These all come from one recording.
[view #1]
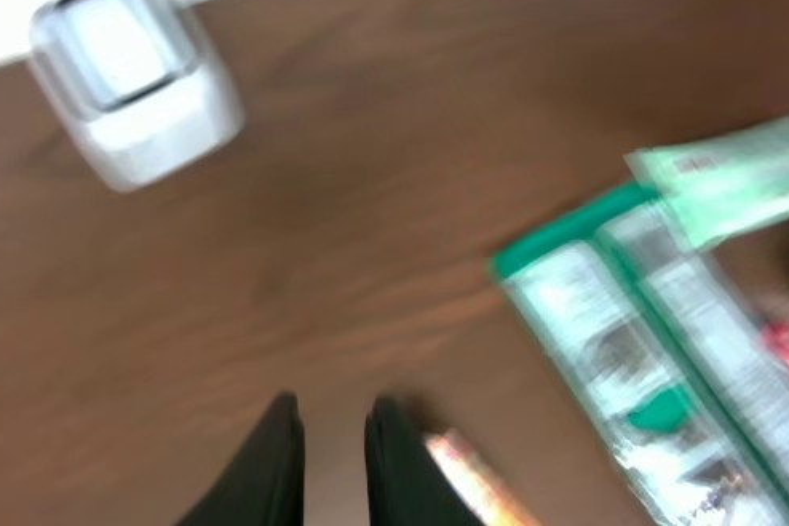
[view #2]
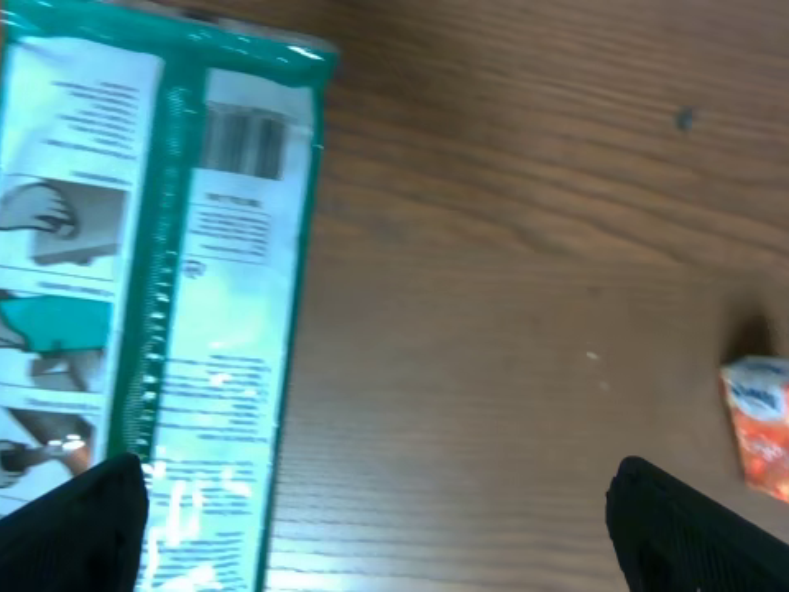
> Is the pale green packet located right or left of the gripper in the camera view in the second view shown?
left
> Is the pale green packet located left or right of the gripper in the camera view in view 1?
right
